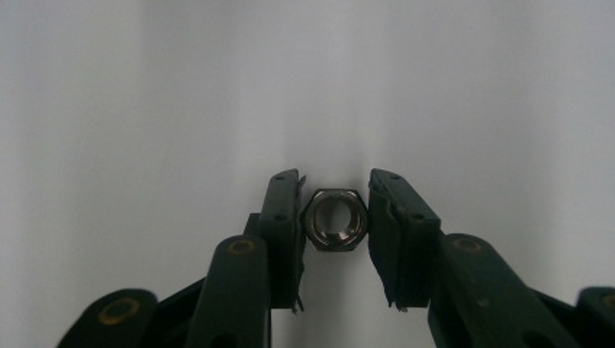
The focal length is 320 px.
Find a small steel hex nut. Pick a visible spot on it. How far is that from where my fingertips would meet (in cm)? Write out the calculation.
Where the fingertips would meet: pixel (331, 192), depth ≈ 11.2 cm
Small steel hex nut: pixel (343, 241), depth ≈ 9.0 cm
Ahead = object depth - fingertip depth = 9.0 - 11.2 = -2.2 cm
Right of the fingertips ≈ 0.1 cm
Down from the fingertips ≈ 1.3 cm
Straight-line distance = √(ahead² + right² + down²) = √((-2.2)² + 0.1² + 1.3²) = 2.6 cm
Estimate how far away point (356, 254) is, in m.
0.115
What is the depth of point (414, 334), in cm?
11.6
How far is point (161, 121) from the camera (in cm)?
11.3
